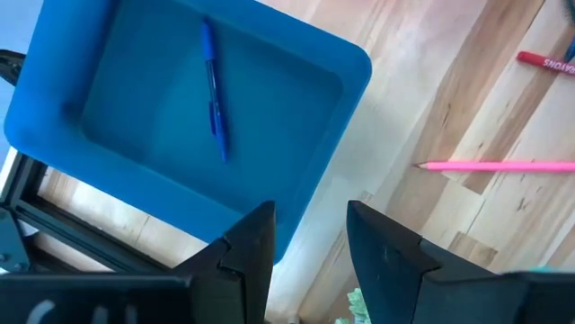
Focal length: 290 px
gripper-frame in-plane gripper move to the red crayon:
Right: 22.3cm, then up: 5.2cm.
finger alignment to the blue pen located at x=216, y=115:
Left: 8.1cm, then up: 0.4cm.
gap fingertips the long pink stick:
22.1cm.
L/R offset from the jaws to the blue translucent plastic bin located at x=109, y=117:
Left: 19.7cm.
